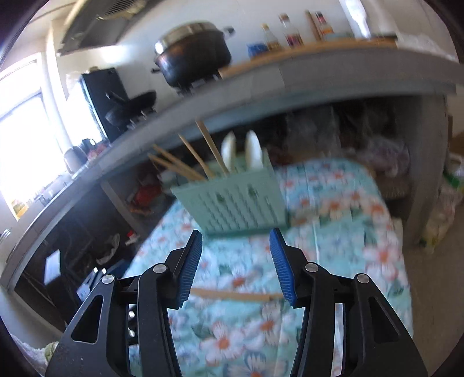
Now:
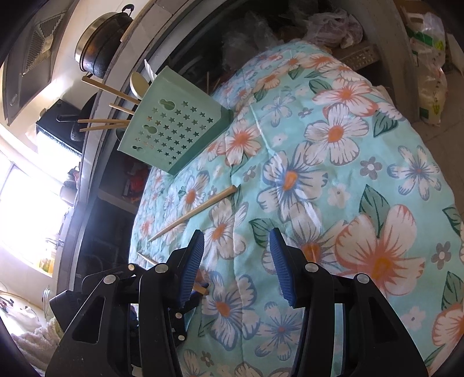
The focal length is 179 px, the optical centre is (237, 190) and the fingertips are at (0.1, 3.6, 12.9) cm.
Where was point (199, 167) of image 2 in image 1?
[255, 261]
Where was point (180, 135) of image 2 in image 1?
[242, 217]
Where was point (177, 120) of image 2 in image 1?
[248, 206]
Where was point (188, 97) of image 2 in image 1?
[272, 194]
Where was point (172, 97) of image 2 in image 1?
[261, 188]
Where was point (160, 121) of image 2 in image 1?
[233, 198]
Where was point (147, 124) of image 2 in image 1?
[220, 193]
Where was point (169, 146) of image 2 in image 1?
[225, 219]
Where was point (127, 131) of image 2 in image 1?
[195, 186]
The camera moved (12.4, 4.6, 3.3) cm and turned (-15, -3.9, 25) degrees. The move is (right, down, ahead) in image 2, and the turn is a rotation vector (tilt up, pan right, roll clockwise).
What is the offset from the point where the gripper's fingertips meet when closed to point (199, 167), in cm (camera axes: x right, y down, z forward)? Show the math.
Same point in image 1: (255, 261)
Lens distortion: small
With the camera's turn undone = (255, 261) rotated by (15, 3.9, -25) degrees = (283, 197)
Parallax in x = 283 - 199 = 84 px
Pixels from centre = 283 - 237 = 46 px
Depth = (focal length * move right - pixels from centre * move ahead) / parallax = (179 * 12.4 - 46 * 3.3) / 84 = (2219.6 - 151.8) / 84 = 2067.8 / 84 = 24.6 cm
Right of the camera: about -5.3 cm
Down from the camera: about -3.3 cm
From the fingertips = (right, down, depth) - fingertips = (-5.3, -3.3, 24.6) - (0.1, 3.6, 12.9) = (-5.4, -6.9, 11.7) cm
If I closed now, would that point be between the fingertips? no
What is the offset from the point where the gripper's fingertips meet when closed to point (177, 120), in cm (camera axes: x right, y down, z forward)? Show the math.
Same point in image 1: (248, 206)
Lens distortion: too large to triangulate
Depth by eye: about 24.9 cm
Right of the camera: about -9.3 cm
Down from the camera: about -10.8 cm
From the fingertips = (right, down, depth) - fingertips = (-9.3, -10.8, 24.9) - (0.1, 3.6, 12.9) = (-9.4, -14.4, 12.0) cm
If I closed now, would that point be between the fingertips? no
